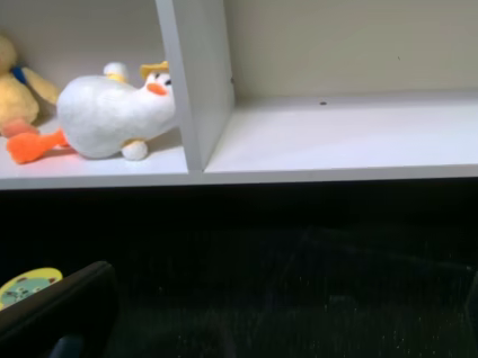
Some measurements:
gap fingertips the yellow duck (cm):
42.8
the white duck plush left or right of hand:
left
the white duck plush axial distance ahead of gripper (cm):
22.7
